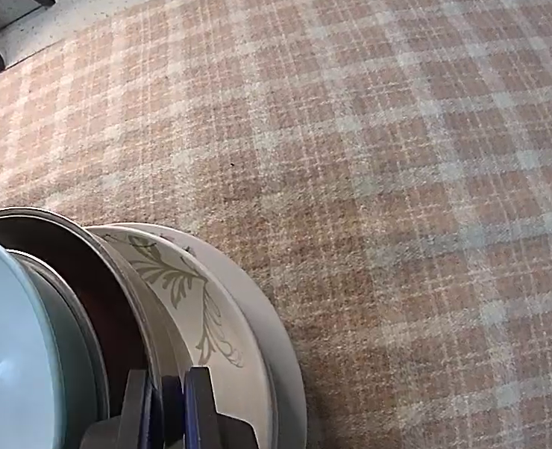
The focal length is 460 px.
In this image, the depth of the spot at pixel column 438, row 222 is roughly 22.3 cm.
The distance between the lens and the spot at pixel column 119, row 337 is 12.2 cm.
In this image, the depth of the spot at pixel column 218, row 97 is roughly 28.1 cm.
